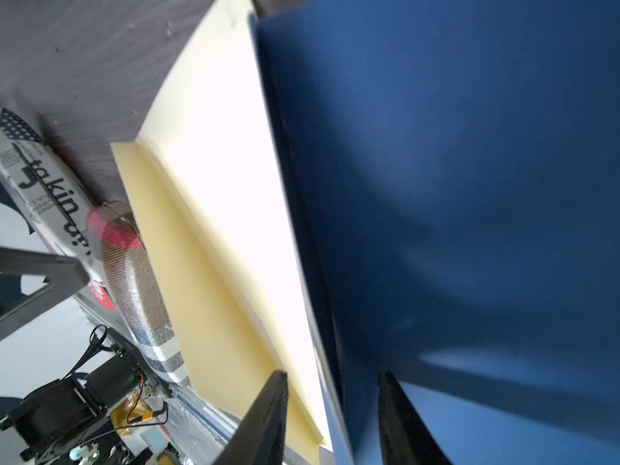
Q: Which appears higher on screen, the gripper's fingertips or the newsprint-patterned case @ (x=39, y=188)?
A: In the image, the newsprint-patterned case @ (x=39, y=188) appears higher than the gripper's fingertips.
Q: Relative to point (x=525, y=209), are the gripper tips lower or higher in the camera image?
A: In the camera image, the gripper tips appear lower than point (x=525, y=209).
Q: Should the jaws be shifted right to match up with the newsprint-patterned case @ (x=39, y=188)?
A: nope
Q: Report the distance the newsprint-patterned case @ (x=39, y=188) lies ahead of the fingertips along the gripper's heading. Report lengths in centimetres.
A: It's 12.2 cm.
